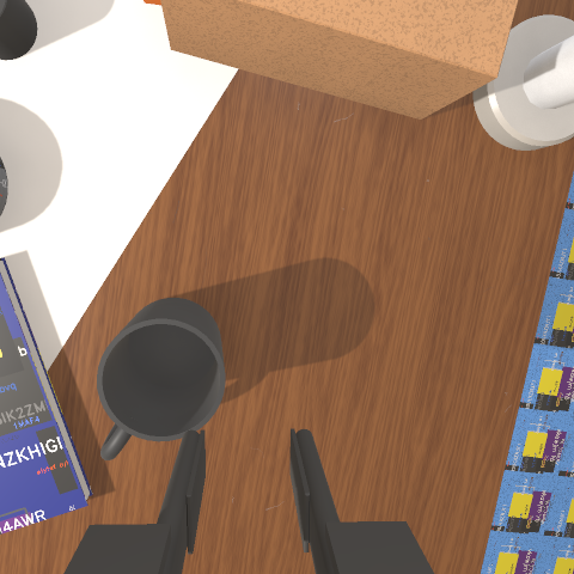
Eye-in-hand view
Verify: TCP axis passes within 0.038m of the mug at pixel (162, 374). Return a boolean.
False

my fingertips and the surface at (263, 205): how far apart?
0.223m.

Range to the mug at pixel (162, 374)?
0.325m.

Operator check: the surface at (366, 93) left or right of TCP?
Right.

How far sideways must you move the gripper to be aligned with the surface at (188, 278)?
0.043m left.

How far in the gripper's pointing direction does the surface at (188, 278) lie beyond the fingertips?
0.201m.

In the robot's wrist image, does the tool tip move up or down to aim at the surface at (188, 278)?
Up.

